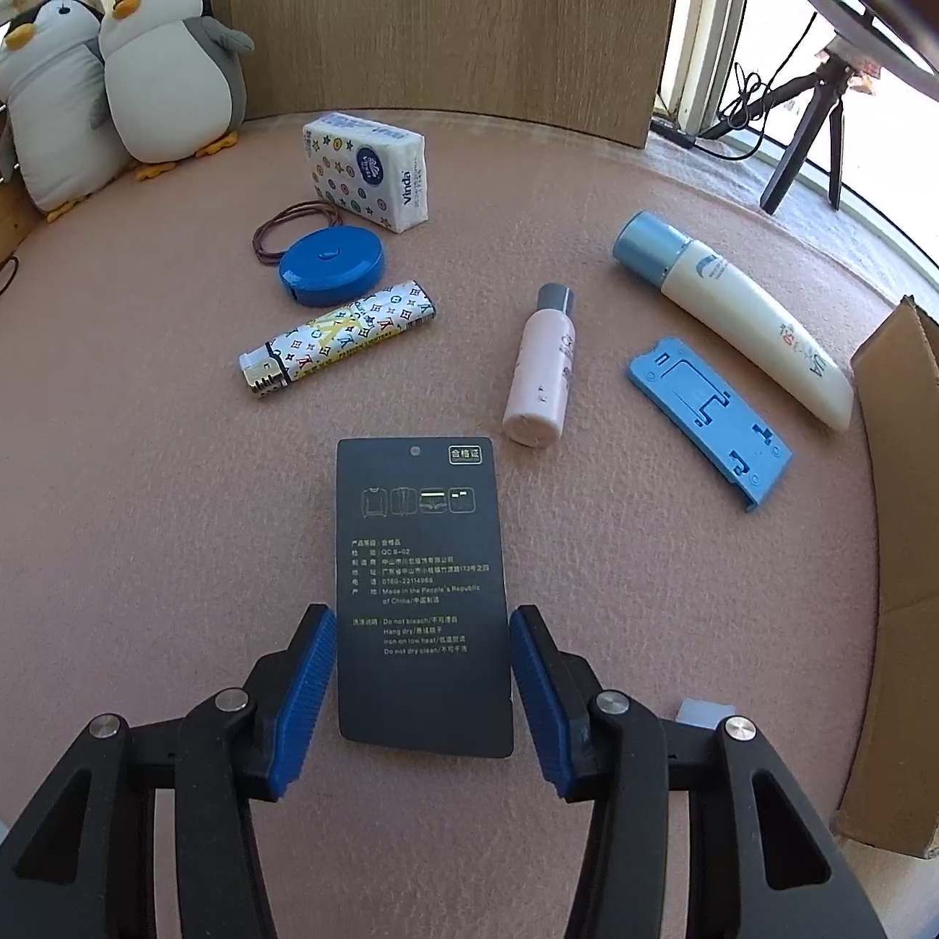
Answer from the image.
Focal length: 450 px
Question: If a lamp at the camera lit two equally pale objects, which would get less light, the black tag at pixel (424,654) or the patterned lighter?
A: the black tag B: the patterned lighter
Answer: B

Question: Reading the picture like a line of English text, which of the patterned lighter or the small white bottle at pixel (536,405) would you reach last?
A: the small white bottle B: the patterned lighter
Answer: A

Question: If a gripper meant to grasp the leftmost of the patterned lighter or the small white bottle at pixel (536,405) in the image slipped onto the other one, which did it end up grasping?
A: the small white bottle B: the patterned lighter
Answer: A

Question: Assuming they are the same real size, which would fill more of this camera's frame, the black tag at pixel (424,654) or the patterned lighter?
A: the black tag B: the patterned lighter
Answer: A

